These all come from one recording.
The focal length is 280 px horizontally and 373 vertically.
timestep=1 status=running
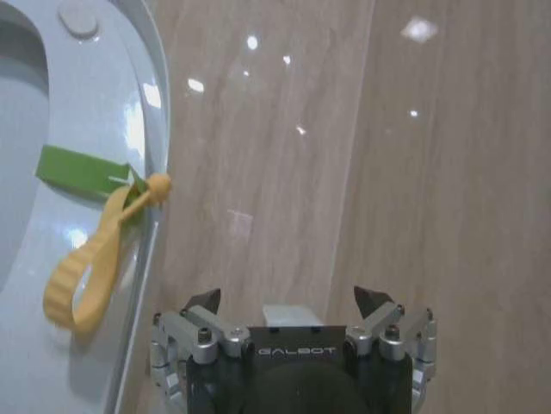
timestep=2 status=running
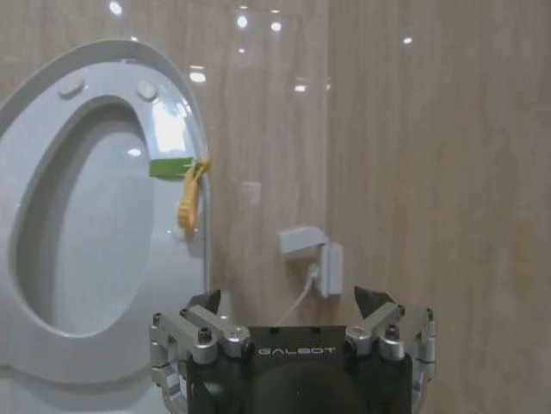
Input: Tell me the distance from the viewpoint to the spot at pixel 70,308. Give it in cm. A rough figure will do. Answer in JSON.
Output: {"answer_cm": 44}
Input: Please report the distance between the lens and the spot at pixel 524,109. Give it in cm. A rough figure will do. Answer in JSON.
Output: {"answer_cm": 20}
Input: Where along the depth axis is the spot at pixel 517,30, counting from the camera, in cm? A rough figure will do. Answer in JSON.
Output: {"answer_cm": 21}
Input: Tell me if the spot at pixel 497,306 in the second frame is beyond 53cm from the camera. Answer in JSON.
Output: {"answer": false}
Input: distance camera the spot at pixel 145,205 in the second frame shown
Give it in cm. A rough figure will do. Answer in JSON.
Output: {"answer_cm": 49}
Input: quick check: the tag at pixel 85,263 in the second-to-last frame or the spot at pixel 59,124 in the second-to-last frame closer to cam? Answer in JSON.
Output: {"answer": "tag at pixel 85,263 in the second-to-last frame"}
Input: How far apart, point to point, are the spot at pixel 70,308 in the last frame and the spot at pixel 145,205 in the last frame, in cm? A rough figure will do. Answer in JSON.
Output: {"answer_cm": 17}
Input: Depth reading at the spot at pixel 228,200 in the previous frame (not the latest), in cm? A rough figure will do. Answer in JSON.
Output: {"answer_cm": 57}
